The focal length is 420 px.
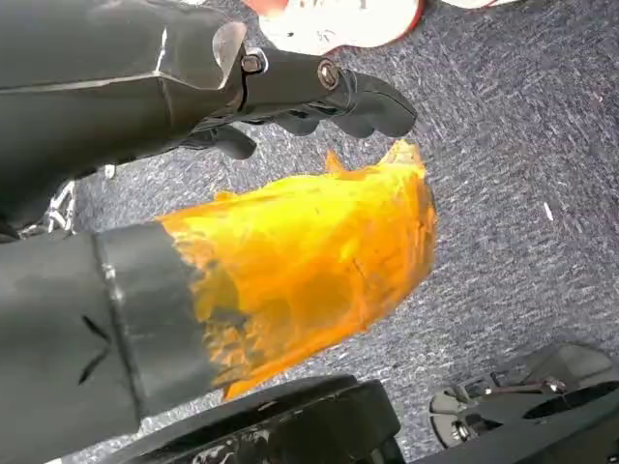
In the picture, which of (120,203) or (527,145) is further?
(120,203)

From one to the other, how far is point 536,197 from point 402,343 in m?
0.249

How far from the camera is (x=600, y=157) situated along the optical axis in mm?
460

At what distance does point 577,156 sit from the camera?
0.472m

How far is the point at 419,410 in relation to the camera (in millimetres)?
535

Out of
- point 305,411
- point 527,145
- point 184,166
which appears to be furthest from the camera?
point 184,166

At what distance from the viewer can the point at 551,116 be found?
49.0cm

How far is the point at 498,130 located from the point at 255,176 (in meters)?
0.388

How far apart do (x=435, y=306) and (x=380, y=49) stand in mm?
386

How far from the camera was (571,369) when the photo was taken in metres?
0.449

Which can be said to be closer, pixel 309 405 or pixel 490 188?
pixel 309 405

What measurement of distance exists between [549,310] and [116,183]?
876 mm

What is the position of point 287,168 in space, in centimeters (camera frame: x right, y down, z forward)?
(-3.6, -10.4, 68.5)

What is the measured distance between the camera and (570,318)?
0.459 meters

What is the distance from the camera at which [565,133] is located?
1.577 ft

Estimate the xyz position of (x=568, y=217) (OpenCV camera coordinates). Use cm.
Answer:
(29.6, -1.7, 47.0)

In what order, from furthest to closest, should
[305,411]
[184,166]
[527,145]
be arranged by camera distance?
1. [184,166]
2. [527,145]
3. [305,411]

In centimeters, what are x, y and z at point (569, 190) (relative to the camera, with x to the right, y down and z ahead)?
(29.8, -4.7, 47.3)

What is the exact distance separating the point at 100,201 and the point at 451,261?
80.2 centimetres

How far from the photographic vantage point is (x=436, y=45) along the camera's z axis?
0.578 m

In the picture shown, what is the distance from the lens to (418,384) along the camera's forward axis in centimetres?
53.9

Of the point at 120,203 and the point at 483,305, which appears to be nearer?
the point at 483,305

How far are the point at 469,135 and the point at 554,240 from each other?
6.58 inches
